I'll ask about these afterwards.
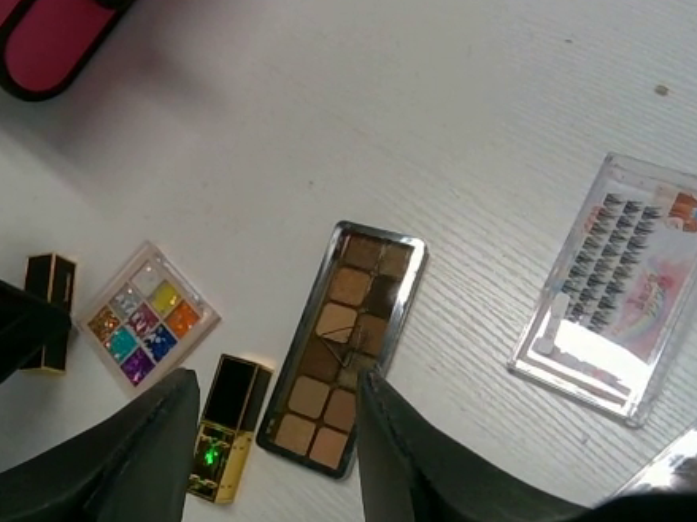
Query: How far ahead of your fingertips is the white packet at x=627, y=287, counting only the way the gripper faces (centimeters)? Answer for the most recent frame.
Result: Around 11.4 cm forward.
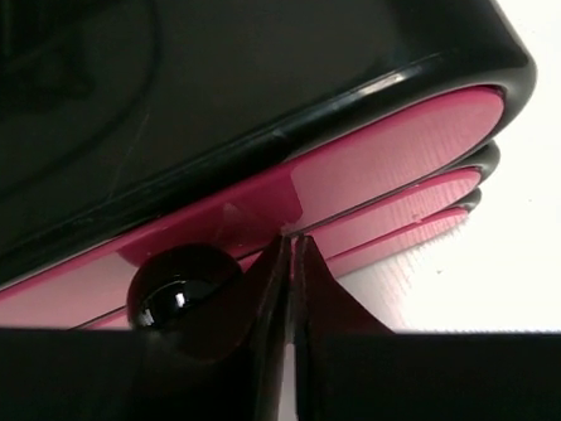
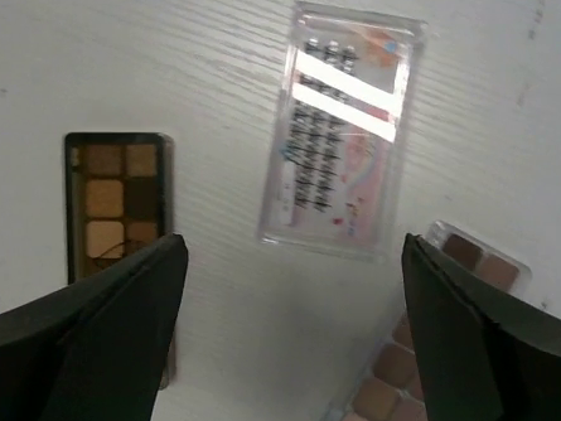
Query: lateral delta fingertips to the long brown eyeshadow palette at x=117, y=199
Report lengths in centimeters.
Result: Probably 9.3 cm to the left.
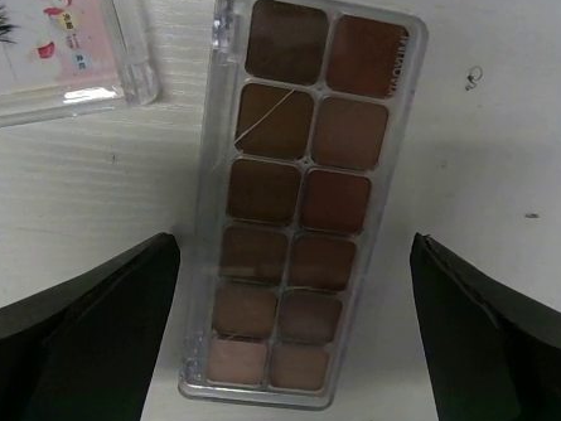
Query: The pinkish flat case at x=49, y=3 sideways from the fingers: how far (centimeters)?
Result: Just about 6.0 cm to the left.
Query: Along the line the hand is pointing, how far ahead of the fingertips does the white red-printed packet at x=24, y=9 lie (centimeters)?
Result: Approximately 3.0 cm.
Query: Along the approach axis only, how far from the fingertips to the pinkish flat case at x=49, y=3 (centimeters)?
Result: About 3.1 cm along the axis.
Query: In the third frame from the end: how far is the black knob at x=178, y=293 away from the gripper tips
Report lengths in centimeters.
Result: That's about 4.4 cm.
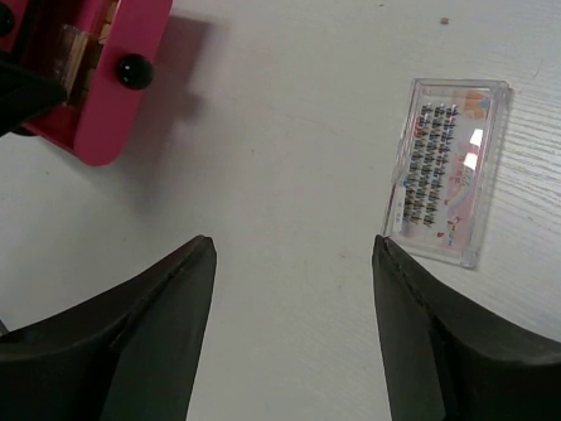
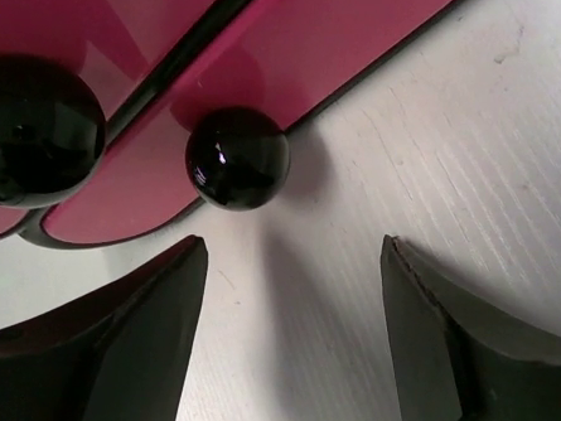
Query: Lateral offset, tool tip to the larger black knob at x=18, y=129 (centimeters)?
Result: It's 4.8 cm to the left.
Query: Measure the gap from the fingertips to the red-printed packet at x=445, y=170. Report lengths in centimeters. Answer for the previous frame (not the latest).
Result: The gap is 20.2 cm.
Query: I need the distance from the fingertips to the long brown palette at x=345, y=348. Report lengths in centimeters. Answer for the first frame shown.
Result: Estimated at 17.9 cm.
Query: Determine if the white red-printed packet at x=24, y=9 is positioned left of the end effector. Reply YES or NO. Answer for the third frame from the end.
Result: YES
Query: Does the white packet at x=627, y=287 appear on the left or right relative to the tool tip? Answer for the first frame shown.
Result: Easy: right.
